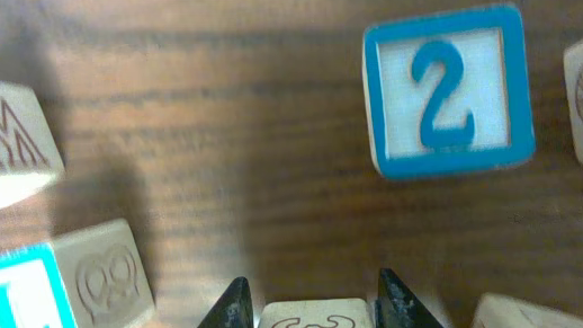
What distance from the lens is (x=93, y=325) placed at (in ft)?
0.296

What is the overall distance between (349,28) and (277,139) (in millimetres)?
37

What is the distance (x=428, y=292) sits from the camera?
9.9 centimetres

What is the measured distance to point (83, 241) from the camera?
97 mm

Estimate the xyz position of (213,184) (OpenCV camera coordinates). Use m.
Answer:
(-0.023, 0.006, 0.110)

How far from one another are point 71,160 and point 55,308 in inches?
1.95

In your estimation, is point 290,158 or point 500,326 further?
point 290,158

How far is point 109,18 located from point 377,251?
0.107 m

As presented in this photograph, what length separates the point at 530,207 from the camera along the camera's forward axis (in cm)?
9.4

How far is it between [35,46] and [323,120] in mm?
95

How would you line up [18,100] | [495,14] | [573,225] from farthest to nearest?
[18,100], [573,225], [495,14]

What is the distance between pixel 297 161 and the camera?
0.345 feet

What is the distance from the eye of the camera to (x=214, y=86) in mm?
109

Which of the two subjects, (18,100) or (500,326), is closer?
(500,326)

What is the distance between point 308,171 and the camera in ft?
0.343

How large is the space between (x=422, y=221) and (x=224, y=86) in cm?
6.8

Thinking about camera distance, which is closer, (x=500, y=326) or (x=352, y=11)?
(x=500, y=326)

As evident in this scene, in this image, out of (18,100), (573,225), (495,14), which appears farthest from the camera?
(18,100)

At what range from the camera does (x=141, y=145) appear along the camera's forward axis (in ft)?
0.373

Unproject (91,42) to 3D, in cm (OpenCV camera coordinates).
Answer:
(-6.2, -3.8, 11.6)

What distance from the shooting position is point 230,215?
109 mm

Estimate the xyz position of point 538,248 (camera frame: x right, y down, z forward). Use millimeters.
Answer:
(66, 23, 94)

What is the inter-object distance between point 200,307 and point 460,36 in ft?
0.329
